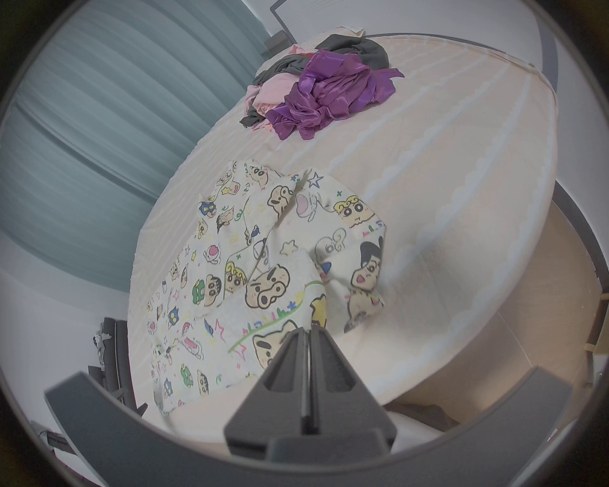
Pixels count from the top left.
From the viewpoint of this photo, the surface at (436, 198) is 134 millimeters away.
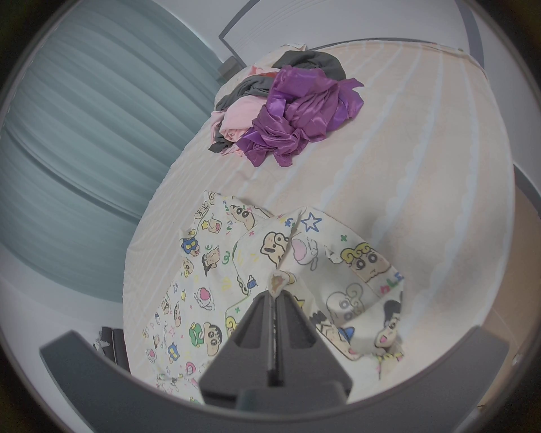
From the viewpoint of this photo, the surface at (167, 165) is 1152 millimeters away.
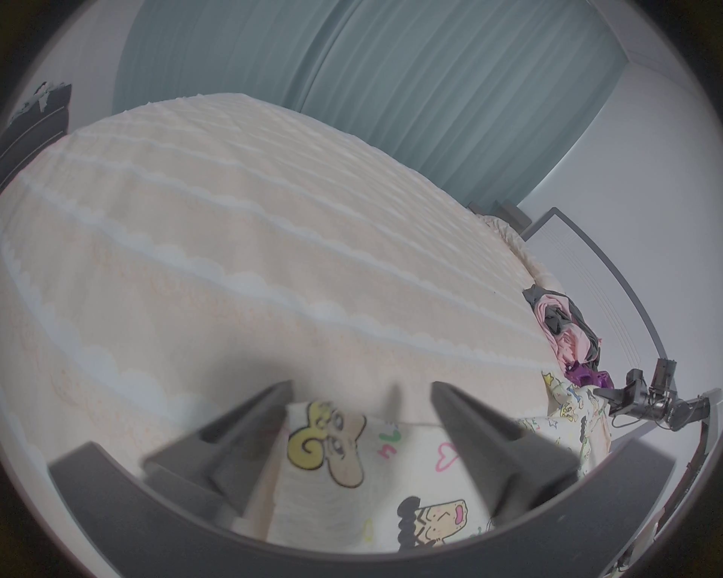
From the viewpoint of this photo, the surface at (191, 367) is 70 millimeters away.
